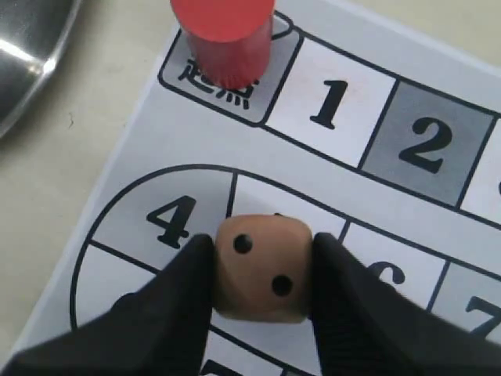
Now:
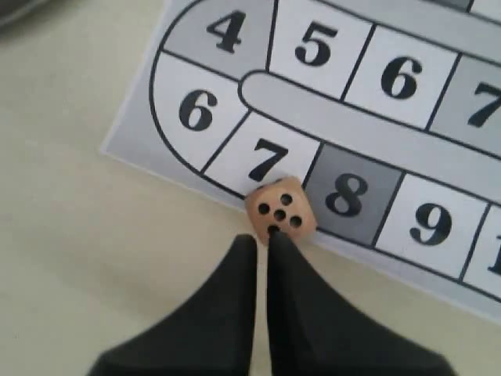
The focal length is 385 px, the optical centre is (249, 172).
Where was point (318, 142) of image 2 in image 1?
[282, 366]
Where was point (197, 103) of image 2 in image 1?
hidden
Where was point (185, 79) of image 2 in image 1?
[116, 280]
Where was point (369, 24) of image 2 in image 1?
[343, 219]
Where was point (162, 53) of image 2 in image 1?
[90, 246]
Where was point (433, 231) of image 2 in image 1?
out of view
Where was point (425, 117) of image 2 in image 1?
hidden
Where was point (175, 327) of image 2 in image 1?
on the gripper
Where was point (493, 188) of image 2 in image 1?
out of view
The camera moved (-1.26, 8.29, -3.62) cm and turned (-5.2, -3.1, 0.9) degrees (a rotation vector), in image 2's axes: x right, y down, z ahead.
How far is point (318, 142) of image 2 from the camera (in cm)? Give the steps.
In image 1: (282, 366)
Lens distortion: small
Corrected for the turn = (282, 366) rotated by (5.2, 3.1, -0.9) degrees = (304, 324)
Parallax in y = 324 - 142 = 182 px
Pixels from centre = 324 - 172 = 152 px
Depth = (focal length * move down - pixels from centre * move ahead) / parallax = (385 * 8.29 - 152 * (-3.62)) / 182 = (3191.65 - (-550.24)) / 182 = 3741.89 / 182 = 20.6 cm
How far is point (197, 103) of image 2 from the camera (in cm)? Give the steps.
In image 1: hidden, so can't triangulate
Depth ~ 21.1 cm
